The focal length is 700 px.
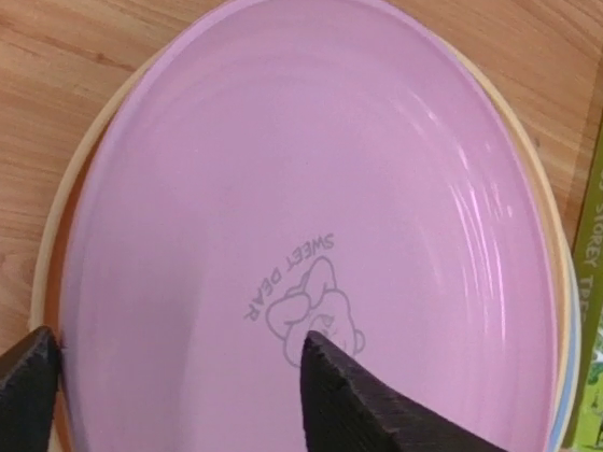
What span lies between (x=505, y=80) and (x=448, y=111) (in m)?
0.083

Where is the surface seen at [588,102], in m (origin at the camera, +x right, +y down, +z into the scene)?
(0.123, -0.053, 0.334)

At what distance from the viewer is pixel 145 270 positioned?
182 mm

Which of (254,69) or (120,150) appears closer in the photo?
(120,150)

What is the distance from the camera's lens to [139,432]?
17.7 cm

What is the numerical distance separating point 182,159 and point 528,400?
0.157m

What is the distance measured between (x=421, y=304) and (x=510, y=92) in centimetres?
11.6

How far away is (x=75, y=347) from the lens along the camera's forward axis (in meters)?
0.157

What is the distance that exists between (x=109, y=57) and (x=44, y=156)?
4.4 centimetres

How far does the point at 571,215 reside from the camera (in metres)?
0.323

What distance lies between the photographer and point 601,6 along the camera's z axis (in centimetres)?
34.3

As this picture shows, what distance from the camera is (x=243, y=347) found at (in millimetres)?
205

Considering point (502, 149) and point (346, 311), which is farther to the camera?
point (502, 149)

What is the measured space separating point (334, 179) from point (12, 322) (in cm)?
11.9

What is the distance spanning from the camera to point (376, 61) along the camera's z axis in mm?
232

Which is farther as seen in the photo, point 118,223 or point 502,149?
point 502,149

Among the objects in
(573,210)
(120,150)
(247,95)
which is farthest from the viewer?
(573,210)

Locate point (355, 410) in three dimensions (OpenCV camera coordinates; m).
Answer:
(0.007, 0.027, 0.102)

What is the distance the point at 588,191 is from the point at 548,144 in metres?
0.026

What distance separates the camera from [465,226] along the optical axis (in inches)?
10.23

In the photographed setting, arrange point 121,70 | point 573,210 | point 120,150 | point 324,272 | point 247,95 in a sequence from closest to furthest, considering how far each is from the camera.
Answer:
point 120,150 → point 247,95 → point 324,272 → point 121,70 → point 573,210

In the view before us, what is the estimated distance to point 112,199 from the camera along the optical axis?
0.568ft

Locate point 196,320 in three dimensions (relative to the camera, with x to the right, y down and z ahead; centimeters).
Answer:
(-3.0, 2.7, 19.5)
